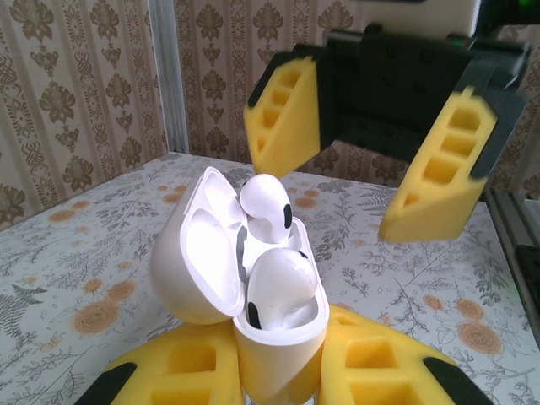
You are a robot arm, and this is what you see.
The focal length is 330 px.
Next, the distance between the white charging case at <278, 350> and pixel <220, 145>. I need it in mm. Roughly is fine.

Around 818 mm

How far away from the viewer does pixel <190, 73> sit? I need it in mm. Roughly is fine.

Around 798 mm

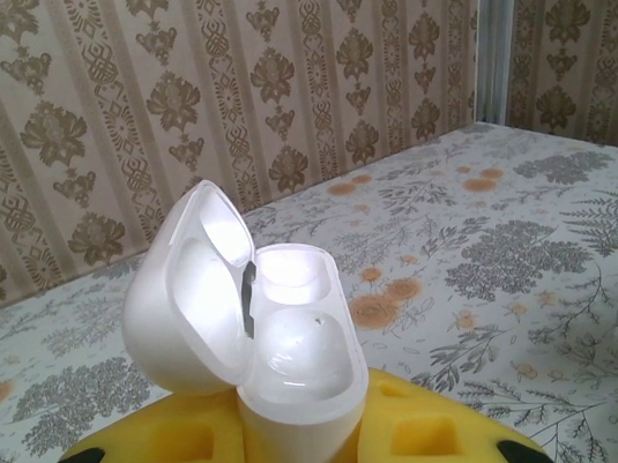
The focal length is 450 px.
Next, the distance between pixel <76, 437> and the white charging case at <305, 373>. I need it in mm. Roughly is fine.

Around 327 mm

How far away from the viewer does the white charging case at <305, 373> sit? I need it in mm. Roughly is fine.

Around 74 mm

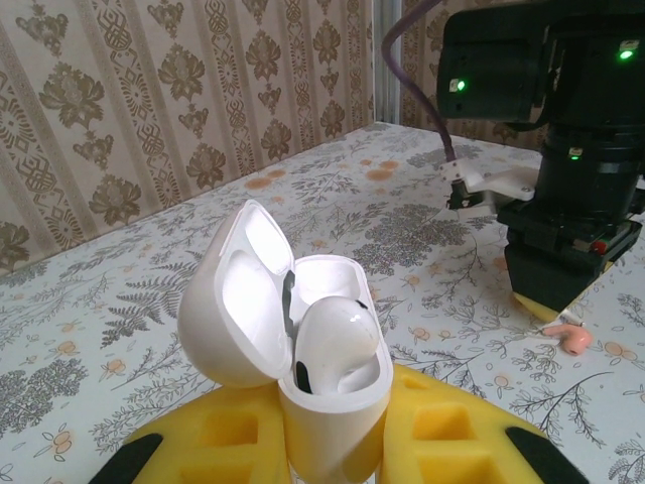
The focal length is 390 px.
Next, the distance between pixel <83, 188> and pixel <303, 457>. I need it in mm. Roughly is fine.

Around 539 mm

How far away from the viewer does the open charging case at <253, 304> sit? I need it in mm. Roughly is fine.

Around 70 mm

